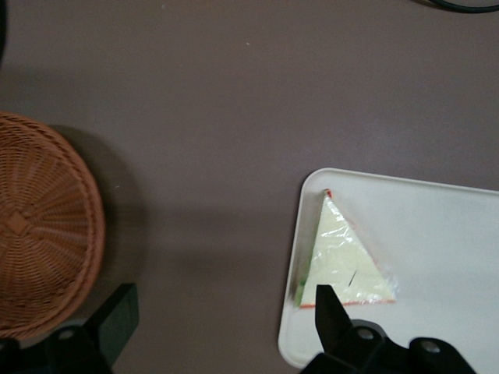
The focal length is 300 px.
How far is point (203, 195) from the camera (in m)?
0.412
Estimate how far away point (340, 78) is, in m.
0.391
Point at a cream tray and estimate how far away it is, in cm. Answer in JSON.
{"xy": [444, 249], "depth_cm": 38.5}
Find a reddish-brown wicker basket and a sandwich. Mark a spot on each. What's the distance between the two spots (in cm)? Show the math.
Reddish-brown wicker basket: pixel (39, 226), depth ≈ 41.5 cm
Sandwich: pixel (344, 266), depth ≈ 39.4 cm
Offset across the image ≈ 41.7 cm
Depth offset = 41.5 − 39.4 = 2.1 cm
Distance = √(offset across the image² + depth offset²) = √(41.7² + 2.1²) = 41.8 cm
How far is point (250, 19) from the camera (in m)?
0.399
